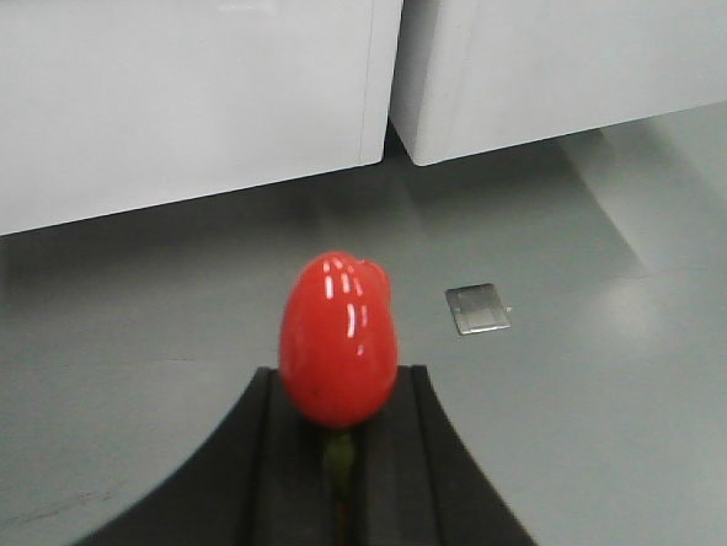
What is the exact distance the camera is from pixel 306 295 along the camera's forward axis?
0.349ft

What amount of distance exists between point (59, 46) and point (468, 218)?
2.952 feet

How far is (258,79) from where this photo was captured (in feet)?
2.671

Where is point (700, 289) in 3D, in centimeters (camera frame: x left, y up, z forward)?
(-68.4, -3.3, 127.5)

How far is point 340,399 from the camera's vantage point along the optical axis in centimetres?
10.0

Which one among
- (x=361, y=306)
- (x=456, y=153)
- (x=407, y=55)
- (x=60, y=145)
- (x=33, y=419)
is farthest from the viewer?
(x=33, y=419)

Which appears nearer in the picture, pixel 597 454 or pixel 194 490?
pixel 194 490

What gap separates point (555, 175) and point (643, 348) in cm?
45.2

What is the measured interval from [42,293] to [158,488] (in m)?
1.372

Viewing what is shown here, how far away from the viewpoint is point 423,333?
1192 mm

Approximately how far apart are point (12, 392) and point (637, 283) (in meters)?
1.263

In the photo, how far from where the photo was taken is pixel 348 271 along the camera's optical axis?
0.109 meters

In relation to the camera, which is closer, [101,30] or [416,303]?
[101,30]

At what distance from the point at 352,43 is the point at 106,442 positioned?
837 mm

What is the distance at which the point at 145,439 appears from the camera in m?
1.132

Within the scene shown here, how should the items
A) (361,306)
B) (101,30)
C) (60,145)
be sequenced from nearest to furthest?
(361,306)
(101,30)
(60,145)

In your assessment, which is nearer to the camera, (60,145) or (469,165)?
(60,145)

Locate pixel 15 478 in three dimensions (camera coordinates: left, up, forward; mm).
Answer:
(624, -369, 1084)

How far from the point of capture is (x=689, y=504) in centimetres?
104.4

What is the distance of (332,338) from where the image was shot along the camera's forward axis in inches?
4.00

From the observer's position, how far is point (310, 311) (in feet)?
0.342

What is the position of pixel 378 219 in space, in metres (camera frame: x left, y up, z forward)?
(-0.032, 0.121, 1.364)

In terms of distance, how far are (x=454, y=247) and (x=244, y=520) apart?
4.103ft
